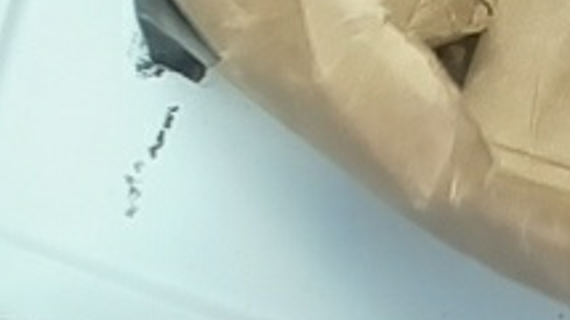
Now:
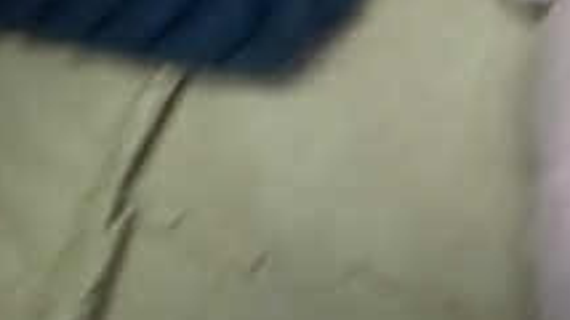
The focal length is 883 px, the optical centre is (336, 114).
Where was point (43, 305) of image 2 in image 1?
out of view
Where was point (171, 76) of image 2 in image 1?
out of view
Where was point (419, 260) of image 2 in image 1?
out of view
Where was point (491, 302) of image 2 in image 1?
out of view
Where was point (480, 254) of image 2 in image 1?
out of view
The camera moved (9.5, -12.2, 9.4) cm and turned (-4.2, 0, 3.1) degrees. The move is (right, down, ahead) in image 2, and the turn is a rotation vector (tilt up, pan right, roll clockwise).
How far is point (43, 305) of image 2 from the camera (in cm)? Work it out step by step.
Same point in image 1: out of view, so can't triangulate
Depth ~ 15.7 cm
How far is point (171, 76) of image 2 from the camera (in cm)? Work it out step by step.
Same point in image 1: out of view, so can't triangulate
Depth ~ 15.4 cm
